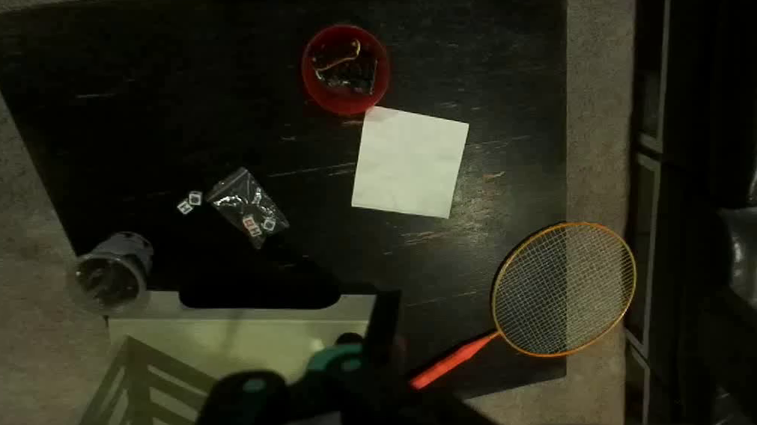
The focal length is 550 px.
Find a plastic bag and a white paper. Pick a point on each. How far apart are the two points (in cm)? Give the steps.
Plastic bag: at (247, 206), depth ~ 86.1 cm
White paper: at (409, 162), depth ~ 88.9 cm
Offset across the image ~ 26.2 cm
Depth offset = 88.9 - 86.1 = 2.8 cm
Total distance = sqrt(offset across the image**2 + depth offset**2) = sqrt(26.2**2 + 2.8**2) = 26.3 cm
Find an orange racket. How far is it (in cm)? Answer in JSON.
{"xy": [454, 362], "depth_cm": 103.8}
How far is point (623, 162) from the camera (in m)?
1.431
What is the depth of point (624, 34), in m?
1.293
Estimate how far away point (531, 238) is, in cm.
99.1
